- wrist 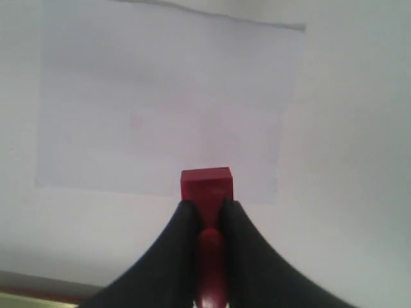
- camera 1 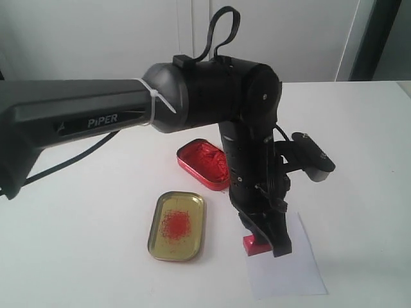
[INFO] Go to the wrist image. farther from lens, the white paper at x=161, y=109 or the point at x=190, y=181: the white paper at x=161, y=109
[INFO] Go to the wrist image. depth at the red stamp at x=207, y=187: 11.5 cm
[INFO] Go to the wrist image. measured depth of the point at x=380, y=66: 18.4 cm
